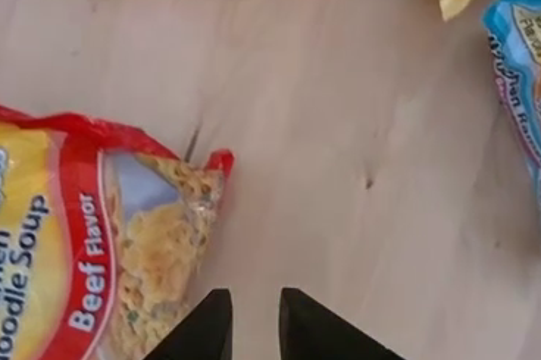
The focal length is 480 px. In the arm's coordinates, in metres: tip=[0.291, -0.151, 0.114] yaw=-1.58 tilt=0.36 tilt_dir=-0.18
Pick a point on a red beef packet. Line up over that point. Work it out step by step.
Red beef packet: at (52, 272)
Spot straight below the gripper: (214, 265)
Offset right in the picture ≈ -0.065 m
Offset up in the picture ≈ 0.001 m
Picture right, in the arm's axes = (cos(yaw), sin(yaw)) = (cos(-1.58), sin(-1.58)) = (-0.009, -1.000)
Picture up, in the arm's axes = (-sin(yaw), cos(yaw)) = (1.000, -0.009)
Move = offset right × picture right + offset up × picture up = -0.065 × (-0.009, -1.000) + 0.001 × (1.000, -0.009) = (0.002, 0.065) m
Target = tip + move = (0.291, -0.151) + (0.002, 0.065) = (0.293, -0.086) m
Distance to move = √(0.002² + 0.065²) = 0.065 m
Lined up to begin with (within 0.02 m)? 0.065 ≥ 0.02, so no
